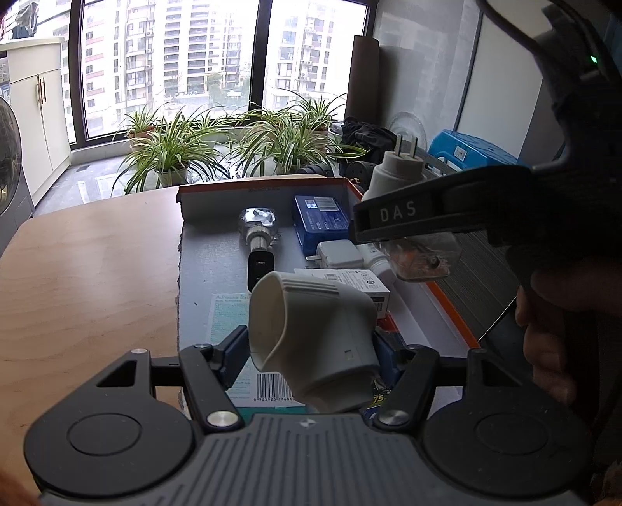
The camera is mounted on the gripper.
### need distance the grey orange-rimmed tray at pixel (210,257) to the blue box at pixel (321,218)
Give it in cm. Digits only.
13.1

### Which one is more in the foreground, the blue box at pixel (321,218) or pixel (165,79)?
blue box at pixel (321,218)

### I need to know: is the wooden table at pixel (89,273) nearer the camera than the white angled plastic cap at pixel (311,335) is?
no

